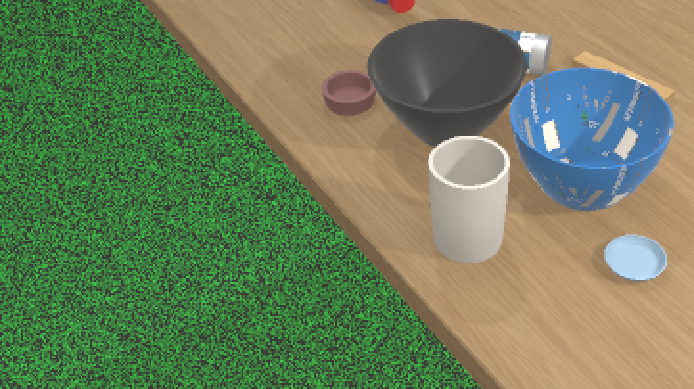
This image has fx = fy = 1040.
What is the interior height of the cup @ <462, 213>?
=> 8.7 centimeters
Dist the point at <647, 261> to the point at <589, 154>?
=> 14.5 centimeters
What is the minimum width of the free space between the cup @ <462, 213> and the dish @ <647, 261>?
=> 8.8 centimeters
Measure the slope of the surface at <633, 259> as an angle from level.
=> 0 deg
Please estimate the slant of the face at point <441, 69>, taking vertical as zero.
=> 31 deg
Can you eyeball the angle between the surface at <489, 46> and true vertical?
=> 23 deg
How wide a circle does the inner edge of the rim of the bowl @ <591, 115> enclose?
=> 13.9 centimeters
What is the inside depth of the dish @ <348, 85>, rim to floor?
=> 1.6 centimeters
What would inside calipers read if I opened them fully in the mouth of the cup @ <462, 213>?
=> 6.0 centimeters
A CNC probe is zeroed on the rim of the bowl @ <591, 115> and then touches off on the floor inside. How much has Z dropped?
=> 7.6 centimeters
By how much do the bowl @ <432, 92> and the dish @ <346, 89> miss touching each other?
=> 3.0 centimeters
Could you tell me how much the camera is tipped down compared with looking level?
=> 43 deg
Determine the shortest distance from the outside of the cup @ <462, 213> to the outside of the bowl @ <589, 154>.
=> 2.7 centimeters
